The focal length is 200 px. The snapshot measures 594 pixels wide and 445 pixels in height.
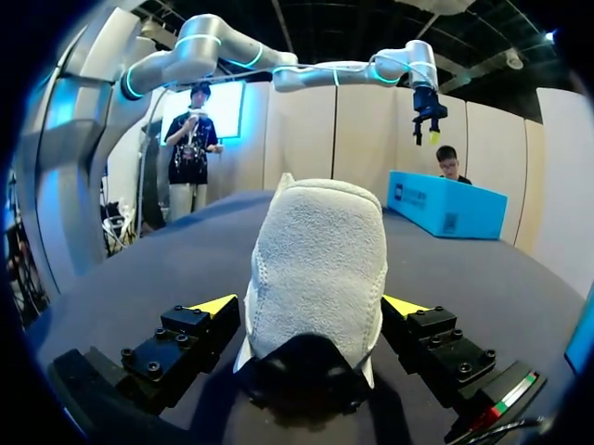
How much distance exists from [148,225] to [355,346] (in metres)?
3.131

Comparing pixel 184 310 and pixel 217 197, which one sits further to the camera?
pixel 217 197

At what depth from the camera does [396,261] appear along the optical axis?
28.0 centimetres

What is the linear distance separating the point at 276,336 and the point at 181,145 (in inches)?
70.54

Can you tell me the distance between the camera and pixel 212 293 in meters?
0.182

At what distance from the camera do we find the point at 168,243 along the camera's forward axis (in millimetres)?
285

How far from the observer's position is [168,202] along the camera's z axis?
1.943 meters

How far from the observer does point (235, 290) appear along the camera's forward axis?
19.4cm

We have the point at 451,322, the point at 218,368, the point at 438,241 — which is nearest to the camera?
the point at 451,322

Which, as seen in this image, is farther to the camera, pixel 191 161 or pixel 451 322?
pixel 191 161

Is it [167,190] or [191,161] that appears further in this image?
[167,190]

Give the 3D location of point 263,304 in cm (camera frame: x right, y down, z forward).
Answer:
(-1.6, 2.7, 6.4)

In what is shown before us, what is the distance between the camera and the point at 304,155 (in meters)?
1.711

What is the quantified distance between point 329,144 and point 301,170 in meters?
0.361

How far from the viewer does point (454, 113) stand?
1.334 meters

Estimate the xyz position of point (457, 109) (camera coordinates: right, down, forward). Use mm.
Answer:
(1531, -1231, 1306)

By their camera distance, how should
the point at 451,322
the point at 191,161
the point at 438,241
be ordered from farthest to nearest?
1. the point at 191,161
2. the point at 438,241
3. the point at 451,322

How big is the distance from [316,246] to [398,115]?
210.9 cm

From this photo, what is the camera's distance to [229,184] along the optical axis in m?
1.925

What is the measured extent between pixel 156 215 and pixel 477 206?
303.3 cm

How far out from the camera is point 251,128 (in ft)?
5.895

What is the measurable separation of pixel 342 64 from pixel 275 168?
1464mm

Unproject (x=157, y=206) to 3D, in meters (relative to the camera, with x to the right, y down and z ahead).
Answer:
(-2.027, -0.292, 2.010)
